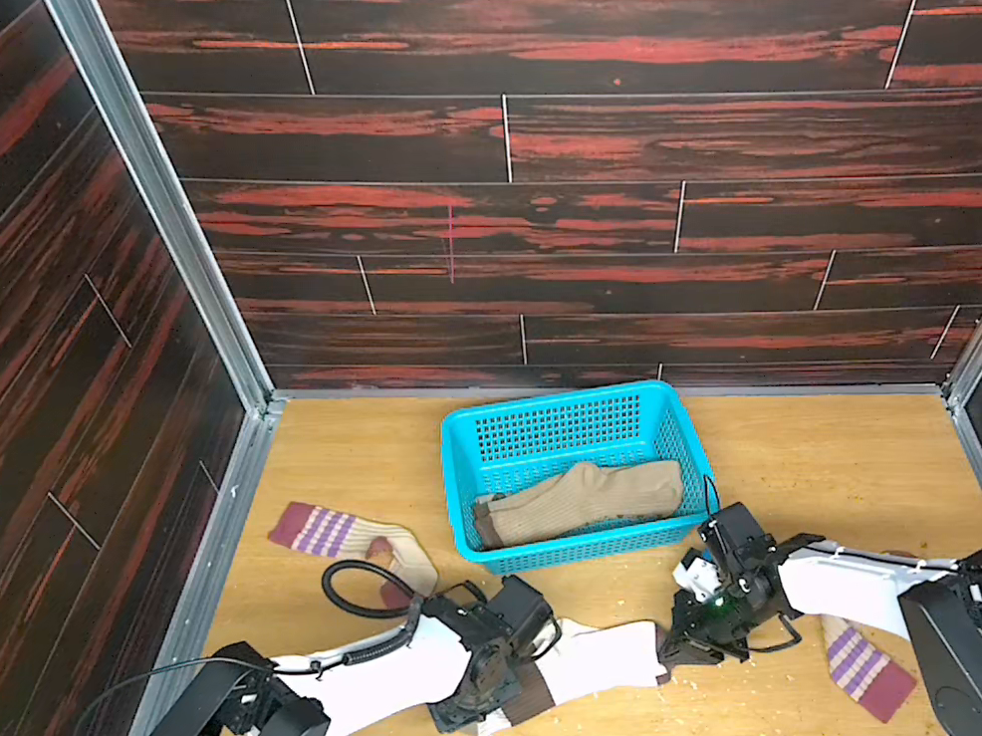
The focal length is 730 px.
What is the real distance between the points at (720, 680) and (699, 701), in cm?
3.9
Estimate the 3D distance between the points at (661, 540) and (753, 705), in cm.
24.3
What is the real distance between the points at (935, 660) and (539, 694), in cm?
50.3
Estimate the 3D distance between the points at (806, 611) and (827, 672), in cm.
26.2
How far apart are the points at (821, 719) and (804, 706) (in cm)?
2.4
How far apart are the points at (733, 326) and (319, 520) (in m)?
0.691
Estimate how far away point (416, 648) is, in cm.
58.7
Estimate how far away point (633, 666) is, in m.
0.911
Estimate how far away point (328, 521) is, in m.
1.062
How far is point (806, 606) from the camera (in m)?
0.686
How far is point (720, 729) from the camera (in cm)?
87.8
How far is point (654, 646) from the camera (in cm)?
93.0
